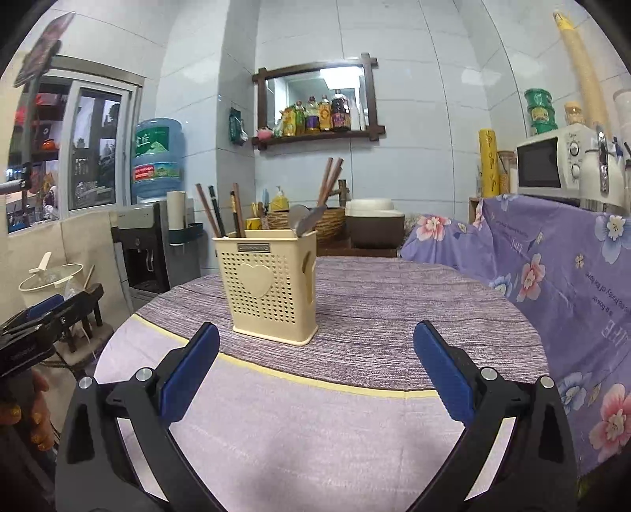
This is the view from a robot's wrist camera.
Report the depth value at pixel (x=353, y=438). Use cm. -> About 16.9 cm.
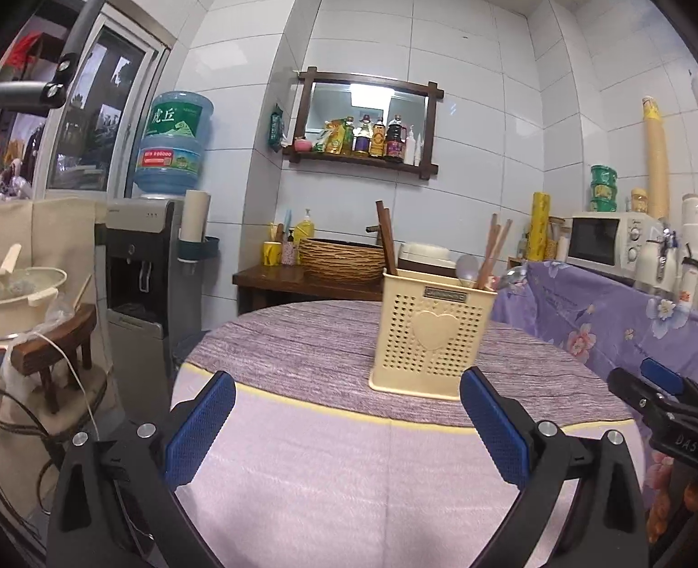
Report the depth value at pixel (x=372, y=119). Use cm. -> About 124.3 cm.
